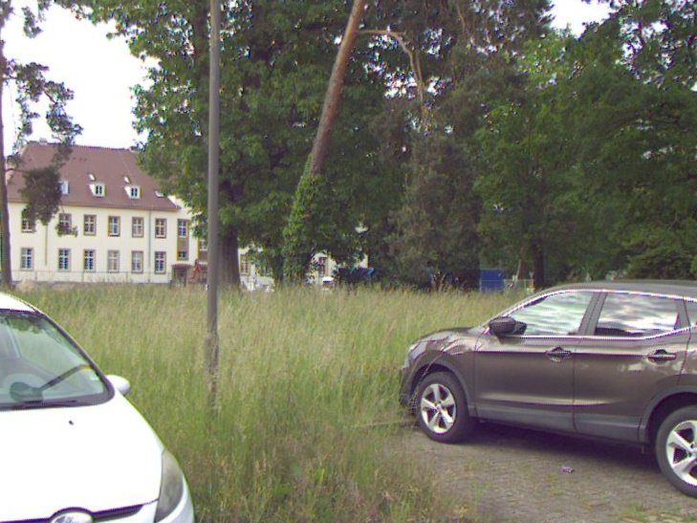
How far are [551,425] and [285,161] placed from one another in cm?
3095

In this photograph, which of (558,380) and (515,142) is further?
(515,142)

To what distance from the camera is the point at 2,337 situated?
579 cm

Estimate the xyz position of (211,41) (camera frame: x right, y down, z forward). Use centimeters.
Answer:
(-103, -158, 695)

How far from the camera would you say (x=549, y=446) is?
924 cm

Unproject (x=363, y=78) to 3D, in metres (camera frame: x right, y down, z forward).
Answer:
(0.54, -7.38, 40.14)

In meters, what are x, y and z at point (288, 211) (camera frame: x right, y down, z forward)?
(-2.15, -1.67, 32.66)

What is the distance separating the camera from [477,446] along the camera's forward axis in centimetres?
912

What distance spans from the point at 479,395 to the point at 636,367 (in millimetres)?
1688

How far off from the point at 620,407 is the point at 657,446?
442 millimetres

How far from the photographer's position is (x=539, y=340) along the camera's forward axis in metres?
8.75

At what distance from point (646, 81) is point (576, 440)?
27207 mm

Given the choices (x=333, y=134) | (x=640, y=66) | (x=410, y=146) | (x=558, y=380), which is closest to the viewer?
(x=558, y=380)

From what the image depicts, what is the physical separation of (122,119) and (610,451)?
31061 millimetres

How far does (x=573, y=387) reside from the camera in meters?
8.49

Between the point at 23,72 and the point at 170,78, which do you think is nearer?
the point at 170,78

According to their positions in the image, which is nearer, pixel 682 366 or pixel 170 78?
pixel 682 366

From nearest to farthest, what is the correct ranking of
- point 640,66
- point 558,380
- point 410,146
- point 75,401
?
1. point 75,401
2. point 558,380
3. point 410,146
4. point 640,66

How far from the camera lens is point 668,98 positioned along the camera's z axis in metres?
36.3

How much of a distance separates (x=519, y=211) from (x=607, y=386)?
180 ft

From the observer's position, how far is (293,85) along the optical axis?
109 ft

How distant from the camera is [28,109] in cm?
4760

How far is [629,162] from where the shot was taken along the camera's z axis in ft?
129
